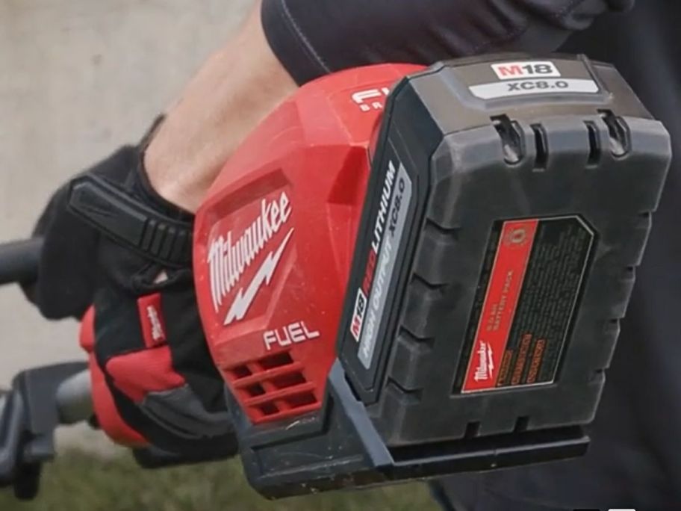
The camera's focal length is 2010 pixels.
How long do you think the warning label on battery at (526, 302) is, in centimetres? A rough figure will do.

7 centimetres

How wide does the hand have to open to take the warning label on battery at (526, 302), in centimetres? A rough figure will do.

4 centimetres

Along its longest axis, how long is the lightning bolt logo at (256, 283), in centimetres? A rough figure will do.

5 centimetres

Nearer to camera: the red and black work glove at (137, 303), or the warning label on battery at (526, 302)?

The warning label on battery

